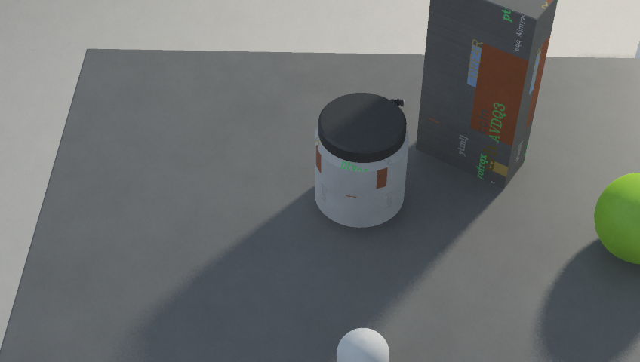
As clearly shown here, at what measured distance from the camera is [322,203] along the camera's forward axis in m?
0.874

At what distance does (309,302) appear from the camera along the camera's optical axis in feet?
2.705

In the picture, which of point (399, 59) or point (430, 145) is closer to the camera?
point (430, 145)

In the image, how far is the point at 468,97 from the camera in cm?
86.5

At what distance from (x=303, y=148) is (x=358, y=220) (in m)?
0.113

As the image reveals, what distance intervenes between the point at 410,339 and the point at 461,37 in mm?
247

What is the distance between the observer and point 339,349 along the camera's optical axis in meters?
0.759

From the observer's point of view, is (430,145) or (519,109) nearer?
(519,109)

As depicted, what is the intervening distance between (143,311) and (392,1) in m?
1.473

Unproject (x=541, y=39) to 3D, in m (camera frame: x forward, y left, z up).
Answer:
(0.808, -0.175, 0.112)

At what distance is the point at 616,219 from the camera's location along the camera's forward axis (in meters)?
0.815

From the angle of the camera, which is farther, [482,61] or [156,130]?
[156,130]

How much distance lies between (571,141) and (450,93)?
0.497 feet

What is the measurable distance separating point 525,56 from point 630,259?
18.6 centimetres

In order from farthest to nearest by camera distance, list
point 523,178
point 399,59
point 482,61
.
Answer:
point 399,59 > point 523,178 > point 482,61

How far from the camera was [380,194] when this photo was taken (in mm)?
846

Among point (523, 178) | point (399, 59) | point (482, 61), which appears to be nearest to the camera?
point (482, 61)

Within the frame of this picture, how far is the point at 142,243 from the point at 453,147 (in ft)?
0.941

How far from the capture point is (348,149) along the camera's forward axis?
812 millimetres

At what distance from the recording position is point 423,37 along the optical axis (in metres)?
2.091

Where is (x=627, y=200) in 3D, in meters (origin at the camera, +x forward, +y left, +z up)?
(0.813, -0.245, -0.016)

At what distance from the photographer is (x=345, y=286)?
32.90 inches

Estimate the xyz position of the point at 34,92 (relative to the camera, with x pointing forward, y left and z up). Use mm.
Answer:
(1972, 552, 171)
